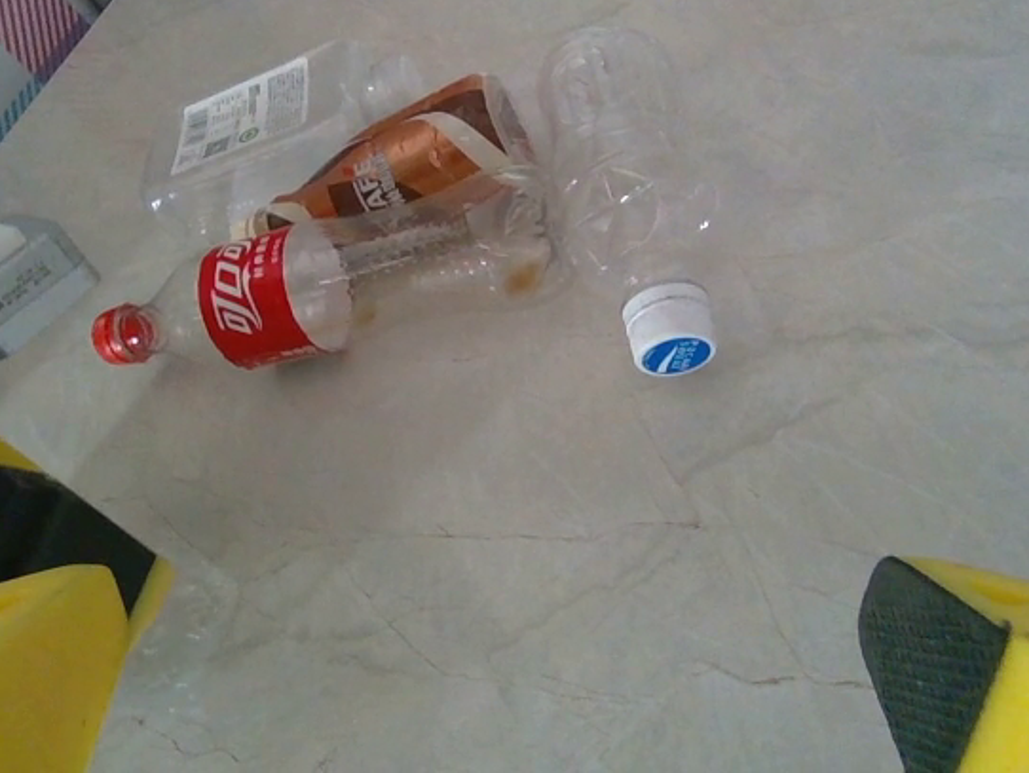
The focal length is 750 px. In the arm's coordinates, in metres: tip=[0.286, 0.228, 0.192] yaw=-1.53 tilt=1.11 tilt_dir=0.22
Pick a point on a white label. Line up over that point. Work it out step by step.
White label: pixel (264, 107)
Where the gripper would land: (688, 749)
Error right in the picture: about -0.174 m
Error up in the picture: about 0.316 m
Picture right, in the arm's axes = (cos(yaw), sin(yaw)) = (cos(-1.53), sin(-1.53)) = (0.041, -0.999)
Picture up, in the arm's axes = (-sin(yaw), cos(yaw)) = (0.999, 0.041)
Move = error right * picture right + error up * picture up = -0.174 * (0.041, -0.999) + 0.316 * (0.999, 0.041) = (0.309, 0.187) m
Target = tip + move = (0.286, 0.228) + (0.309, 0.187) = (0.595, 0.415) m
Distance to move = sqrt(0.309^2 + 0.187^2) = 0.361 m
Lined up before the move (within 0.02 m)? 0.361 >= 0.02, so no
